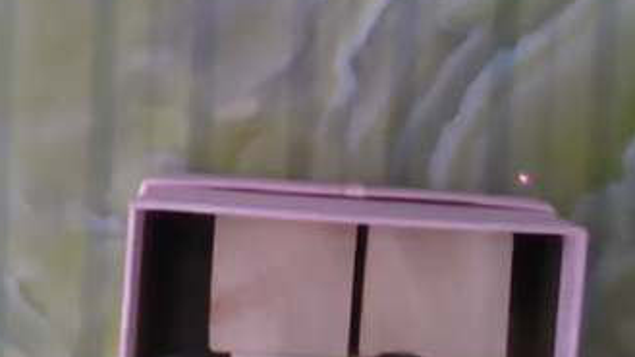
How far from the camera would you say point [141, 294] is? Reply in plain English. -> I'd estimate 28.9 centimeters.
Of point [74, 155] and point [456, 278], which is a longer way from the camera? Reply in plain English. -> Point [74, 155], by depth.
In terms of distance to the camera, which is greater: point [99, 136] or point [271, 350]? Reply in plain English. -> I think point [99, 136].
Camera distance of point [18, 292]? Reply in plain English. -> It's about 35.2 centimeters away.
Estimate how far from the lens point [211, 180] is. Reply in plain English. -> That's 32.1 centimeters.
How far does point [271, 350] sit from point [18, 292]? Reply in plain English. -> The distance is about 11.9 centimeters.
Kindly provide the distance between point [74, 155] and point [99, 136]. Reply in plain English. -> approx 1.3 centimeters
